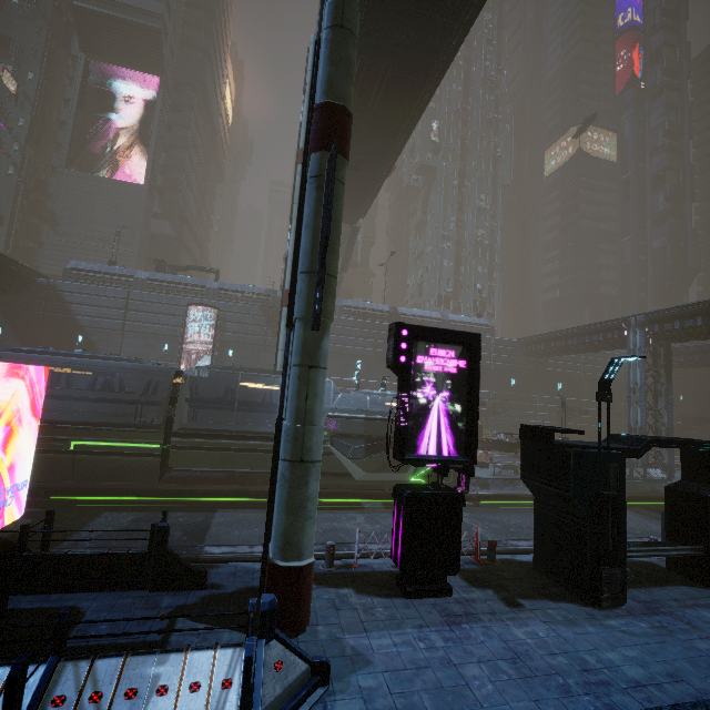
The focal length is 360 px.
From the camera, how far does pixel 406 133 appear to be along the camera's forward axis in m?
22.5

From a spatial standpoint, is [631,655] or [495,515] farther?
[495,515]

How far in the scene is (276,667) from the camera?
4.84m

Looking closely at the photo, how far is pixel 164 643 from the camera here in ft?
19.1

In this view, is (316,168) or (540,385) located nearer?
(316,168)

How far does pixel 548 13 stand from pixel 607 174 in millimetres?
42400

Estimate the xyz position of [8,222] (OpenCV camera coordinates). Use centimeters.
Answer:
(-3925, -1501, 4019)

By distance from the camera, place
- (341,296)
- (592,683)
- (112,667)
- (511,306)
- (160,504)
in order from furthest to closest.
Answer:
(511,306) > (341,296) > (160,504) > (592,683) > (112,667)

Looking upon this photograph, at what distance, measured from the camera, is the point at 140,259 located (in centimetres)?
4294

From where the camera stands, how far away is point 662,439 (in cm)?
934

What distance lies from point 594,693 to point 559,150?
86.1 m

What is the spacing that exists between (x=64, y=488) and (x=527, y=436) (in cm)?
1768

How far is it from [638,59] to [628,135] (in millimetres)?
15193

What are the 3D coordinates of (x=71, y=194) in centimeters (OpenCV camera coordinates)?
(-3244, -1834, 4062)

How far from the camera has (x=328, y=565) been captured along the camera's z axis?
8.77 metres

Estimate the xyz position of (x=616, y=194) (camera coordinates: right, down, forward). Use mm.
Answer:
(48296, -29634, 65625)

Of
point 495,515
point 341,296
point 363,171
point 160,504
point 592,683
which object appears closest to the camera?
point 592,683

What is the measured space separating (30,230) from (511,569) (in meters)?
57.3

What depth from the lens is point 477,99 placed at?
59.4m

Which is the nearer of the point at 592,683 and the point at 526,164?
the point at 592,683

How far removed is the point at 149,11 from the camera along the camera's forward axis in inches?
1644

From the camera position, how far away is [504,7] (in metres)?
64.1

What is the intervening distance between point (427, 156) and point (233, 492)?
5906 centimetres
